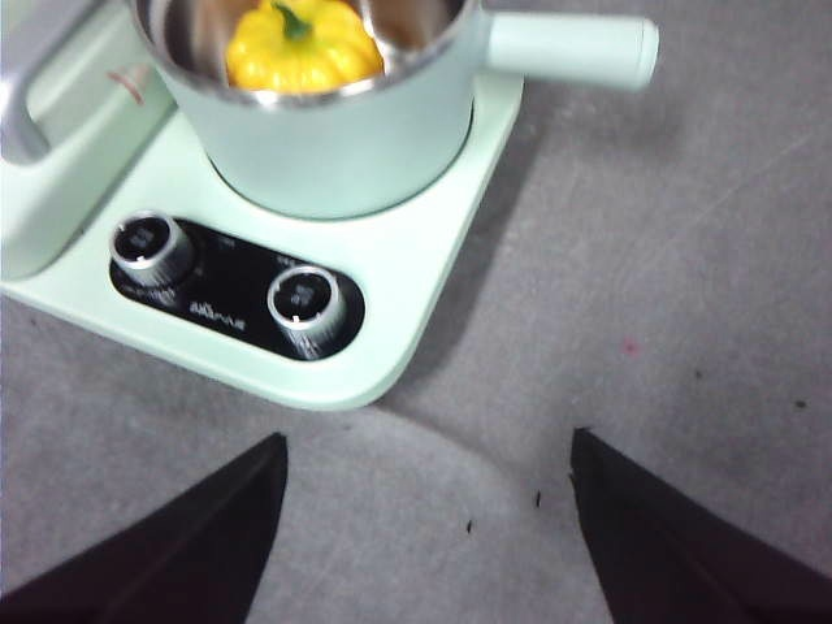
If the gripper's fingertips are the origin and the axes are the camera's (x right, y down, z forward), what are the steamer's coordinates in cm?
(-3.7, -10.4, 12.8)
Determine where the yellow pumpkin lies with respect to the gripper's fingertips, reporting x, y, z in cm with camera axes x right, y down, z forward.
(-6.2, -15.9, 16.8)
